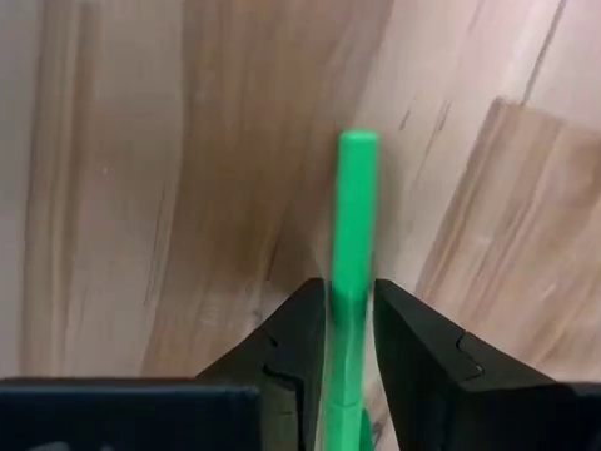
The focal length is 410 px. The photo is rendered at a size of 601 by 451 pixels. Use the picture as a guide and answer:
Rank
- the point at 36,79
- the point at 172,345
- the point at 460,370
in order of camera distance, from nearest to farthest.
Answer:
1. the point at 460,370
2. the point at 36,79
3. the point at 172,345

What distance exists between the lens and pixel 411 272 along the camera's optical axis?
113 mm

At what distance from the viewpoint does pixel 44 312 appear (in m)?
0.10

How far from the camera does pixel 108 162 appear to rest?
9.3cm

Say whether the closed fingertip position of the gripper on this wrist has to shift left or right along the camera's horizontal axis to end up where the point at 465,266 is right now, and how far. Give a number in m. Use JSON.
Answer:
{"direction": "right", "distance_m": 0.032}

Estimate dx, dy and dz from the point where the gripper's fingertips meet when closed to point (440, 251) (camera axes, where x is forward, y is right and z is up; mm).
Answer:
(2, 24, 13)

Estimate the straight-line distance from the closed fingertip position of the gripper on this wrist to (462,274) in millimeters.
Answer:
33

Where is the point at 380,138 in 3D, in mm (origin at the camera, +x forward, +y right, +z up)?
(98, 19, 21)

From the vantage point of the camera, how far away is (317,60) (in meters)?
0.09

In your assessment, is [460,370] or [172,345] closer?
[460,370]

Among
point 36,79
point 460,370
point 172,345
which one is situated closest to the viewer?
point 460,370

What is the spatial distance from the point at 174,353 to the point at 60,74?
74 mm

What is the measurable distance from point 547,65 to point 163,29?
0.09m

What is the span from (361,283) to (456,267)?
3.1 centimetres

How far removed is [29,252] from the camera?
0.10m

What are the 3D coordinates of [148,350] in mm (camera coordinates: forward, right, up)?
(112, -41, -34)

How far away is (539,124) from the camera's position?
101 mm

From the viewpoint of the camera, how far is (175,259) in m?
0.10

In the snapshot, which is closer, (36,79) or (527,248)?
(36,79)

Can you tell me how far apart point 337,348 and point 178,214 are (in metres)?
0.05

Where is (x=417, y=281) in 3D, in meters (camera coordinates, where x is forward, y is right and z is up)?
(0.114, 0.033, -0.016)

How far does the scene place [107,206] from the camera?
9.7 centimetres

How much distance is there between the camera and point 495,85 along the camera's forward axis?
0.316 ft

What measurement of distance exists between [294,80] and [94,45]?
0.137ft

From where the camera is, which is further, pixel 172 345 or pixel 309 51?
pixel 172 345

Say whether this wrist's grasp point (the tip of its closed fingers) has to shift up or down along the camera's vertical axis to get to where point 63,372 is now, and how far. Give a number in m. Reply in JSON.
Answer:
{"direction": "down", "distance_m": 0.020}

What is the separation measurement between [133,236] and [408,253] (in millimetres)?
71
